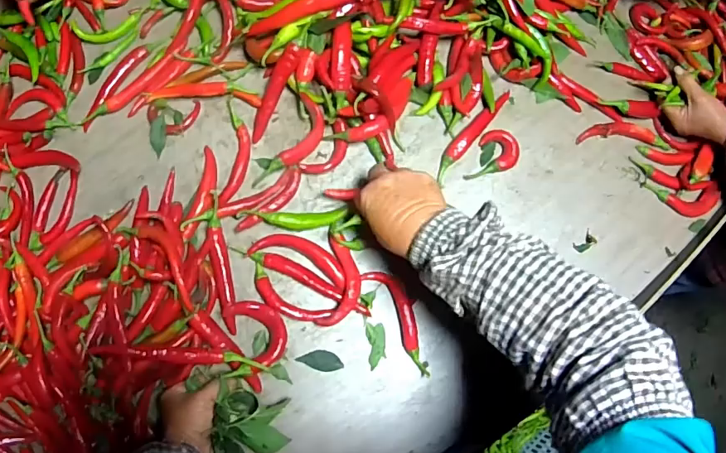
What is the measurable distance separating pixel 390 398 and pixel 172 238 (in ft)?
1.003

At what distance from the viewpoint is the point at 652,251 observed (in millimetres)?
604

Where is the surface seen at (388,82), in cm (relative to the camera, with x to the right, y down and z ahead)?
(3.1, -16.0, 55.6)

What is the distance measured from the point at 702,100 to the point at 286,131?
548 millimetres

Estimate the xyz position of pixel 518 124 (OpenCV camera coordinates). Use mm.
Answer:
(200, -130, 623)

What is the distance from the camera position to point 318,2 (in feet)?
1.740

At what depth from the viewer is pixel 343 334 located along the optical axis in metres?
0.569

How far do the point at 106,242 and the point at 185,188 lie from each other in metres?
0.117

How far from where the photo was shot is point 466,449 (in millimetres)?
564

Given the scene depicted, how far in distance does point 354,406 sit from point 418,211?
9.62 inches

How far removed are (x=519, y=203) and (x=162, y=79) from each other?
466 mm

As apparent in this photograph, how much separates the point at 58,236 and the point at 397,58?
18.21 inches

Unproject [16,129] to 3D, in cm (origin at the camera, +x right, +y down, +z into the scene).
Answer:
(-44.4, -13.3, 54.3)

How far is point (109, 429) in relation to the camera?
0.506 metres

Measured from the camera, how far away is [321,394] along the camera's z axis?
1.840ft

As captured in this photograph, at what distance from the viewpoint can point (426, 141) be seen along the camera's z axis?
60.8 cm

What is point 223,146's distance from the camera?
594 millimetres

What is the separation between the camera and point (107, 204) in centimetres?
56.9
